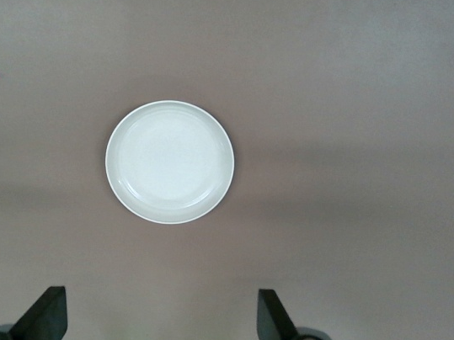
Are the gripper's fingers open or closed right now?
Open, spread apart.
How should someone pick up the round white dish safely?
Grip it gently but firmly by the rim and keep it level, in case it is breakable.
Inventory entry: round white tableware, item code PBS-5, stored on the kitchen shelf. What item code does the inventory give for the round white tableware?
The item code given is PBS-5.
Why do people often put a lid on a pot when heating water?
A lid traps heat and steam, so the water boils sooner and uses less energy.
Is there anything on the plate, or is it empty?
It's empty.
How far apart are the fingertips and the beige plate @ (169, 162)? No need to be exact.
37 cm
